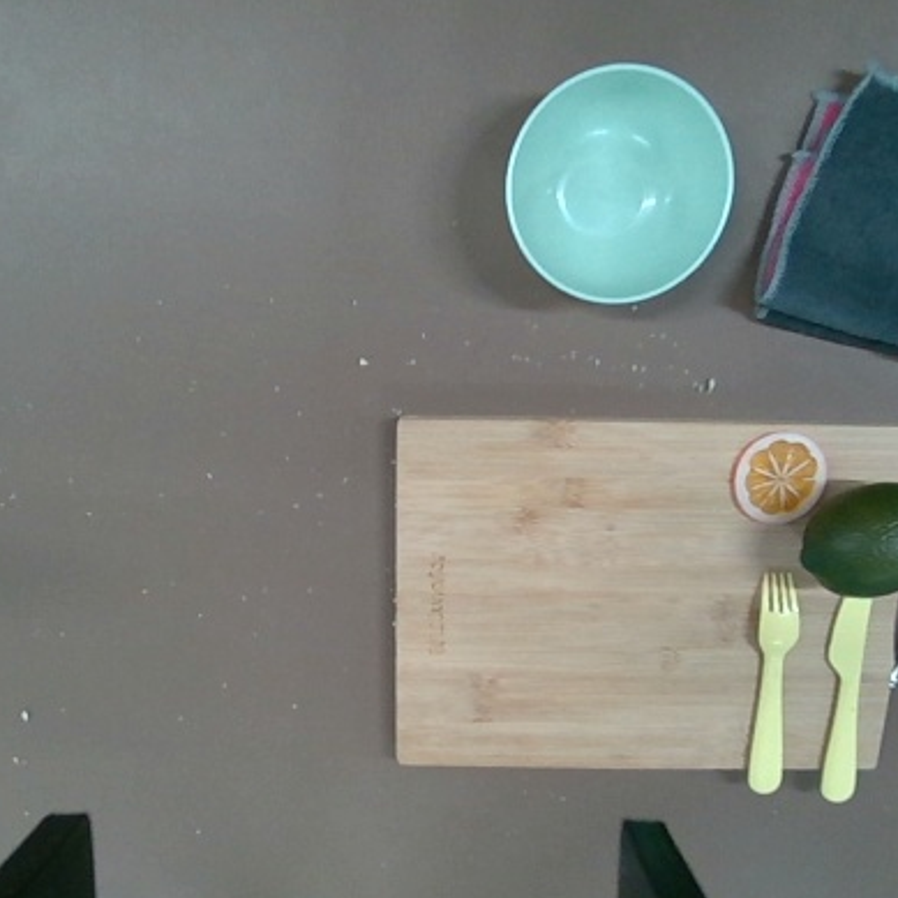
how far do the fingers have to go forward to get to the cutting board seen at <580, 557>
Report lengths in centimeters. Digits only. 40.2
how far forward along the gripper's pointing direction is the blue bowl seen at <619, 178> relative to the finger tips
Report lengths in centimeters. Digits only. 36.6
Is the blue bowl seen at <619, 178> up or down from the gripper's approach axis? up
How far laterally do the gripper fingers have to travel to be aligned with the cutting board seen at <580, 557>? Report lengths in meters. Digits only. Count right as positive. 0.114
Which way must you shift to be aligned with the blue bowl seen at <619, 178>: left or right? right
